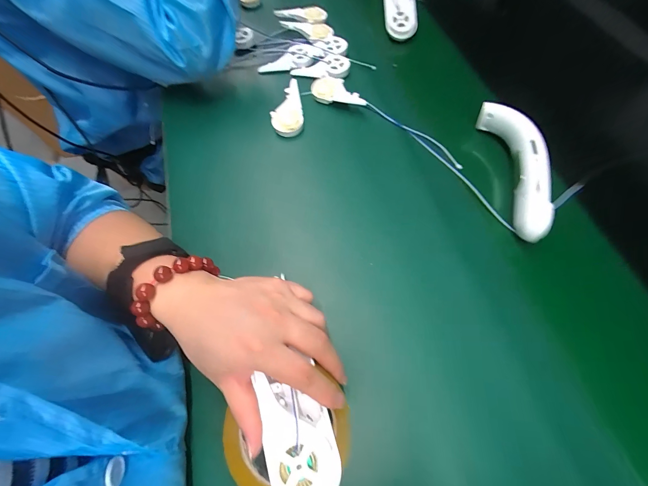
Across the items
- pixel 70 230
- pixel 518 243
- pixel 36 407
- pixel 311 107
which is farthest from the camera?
pixel 311 107

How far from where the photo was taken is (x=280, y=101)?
43.6cm

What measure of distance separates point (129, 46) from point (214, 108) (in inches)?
5.12

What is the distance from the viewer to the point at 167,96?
0.470 metres

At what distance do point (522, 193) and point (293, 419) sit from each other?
35.3cm

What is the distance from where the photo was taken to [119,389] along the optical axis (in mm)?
204

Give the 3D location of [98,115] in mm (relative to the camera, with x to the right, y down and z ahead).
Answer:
(-409, -230, 506)

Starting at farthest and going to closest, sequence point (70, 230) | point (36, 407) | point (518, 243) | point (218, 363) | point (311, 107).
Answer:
1. point (311, 107)
2. point (518, 243)
3. point (70, 230)
4. point (218, 363)
5. point (36, 407)

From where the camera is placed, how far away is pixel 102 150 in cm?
58.8

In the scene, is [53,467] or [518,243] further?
[518,243]

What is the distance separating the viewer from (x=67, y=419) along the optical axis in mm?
155

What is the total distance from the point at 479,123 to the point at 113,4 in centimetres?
50.8

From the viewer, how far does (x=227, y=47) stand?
425mm

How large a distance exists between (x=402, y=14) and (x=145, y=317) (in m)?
0.611

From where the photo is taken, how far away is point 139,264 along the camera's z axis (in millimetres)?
244

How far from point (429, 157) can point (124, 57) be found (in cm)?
46.3

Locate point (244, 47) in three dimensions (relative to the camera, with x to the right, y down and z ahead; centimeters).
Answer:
(-15.0, -36.5, 52.4)

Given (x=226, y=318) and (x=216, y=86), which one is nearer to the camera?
(x=226, y=318)

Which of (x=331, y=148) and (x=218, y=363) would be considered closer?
(x=218, y=363)

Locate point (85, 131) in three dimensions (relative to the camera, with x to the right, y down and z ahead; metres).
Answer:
(-0.460, -0.215, 0.539)

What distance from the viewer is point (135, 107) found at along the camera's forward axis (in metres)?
0.509

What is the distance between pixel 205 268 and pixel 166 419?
13.2 cm

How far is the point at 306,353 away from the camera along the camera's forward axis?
219mm
